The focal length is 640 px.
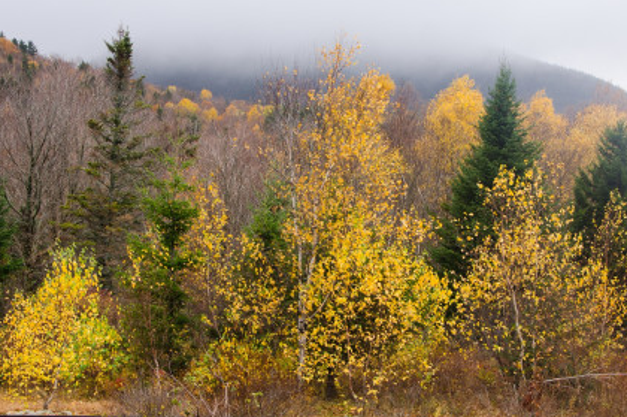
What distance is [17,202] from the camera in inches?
1479

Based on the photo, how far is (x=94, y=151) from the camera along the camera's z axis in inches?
1413

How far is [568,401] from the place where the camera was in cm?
1397

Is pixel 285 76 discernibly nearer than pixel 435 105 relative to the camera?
Yes

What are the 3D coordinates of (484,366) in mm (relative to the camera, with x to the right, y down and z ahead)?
(4314, 3993, 16016)

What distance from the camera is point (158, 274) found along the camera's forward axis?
15.7 meters

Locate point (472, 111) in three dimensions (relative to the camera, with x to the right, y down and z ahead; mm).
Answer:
(11240, -6833, 45871)

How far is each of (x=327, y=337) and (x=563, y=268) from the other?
20.4 ft

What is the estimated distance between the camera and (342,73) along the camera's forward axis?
1675 cm

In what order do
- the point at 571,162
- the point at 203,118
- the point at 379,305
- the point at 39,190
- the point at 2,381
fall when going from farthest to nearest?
the point at 203,118 > the point at 571,162 > the point at 39,190 > the point at 2,381 > the point at 379,305

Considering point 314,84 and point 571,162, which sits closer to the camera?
point 314,84

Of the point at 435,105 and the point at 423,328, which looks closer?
the point at 423,328

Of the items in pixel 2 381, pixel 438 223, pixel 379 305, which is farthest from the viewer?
pixel 438 223

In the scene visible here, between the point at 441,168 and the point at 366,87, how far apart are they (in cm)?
2437

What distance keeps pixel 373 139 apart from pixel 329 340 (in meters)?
5.10

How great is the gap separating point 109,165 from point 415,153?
17842mm

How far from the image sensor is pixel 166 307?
1597 centimetres

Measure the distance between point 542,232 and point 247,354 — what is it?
323 inches

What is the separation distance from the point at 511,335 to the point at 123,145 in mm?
24449

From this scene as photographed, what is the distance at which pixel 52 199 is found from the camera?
3741cm

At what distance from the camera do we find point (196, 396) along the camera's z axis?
517 inches

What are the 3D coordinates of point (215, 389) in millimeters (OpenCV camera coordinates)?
(-2149, 3968, 13943)

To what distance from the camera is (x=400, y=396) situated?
14.4 metres
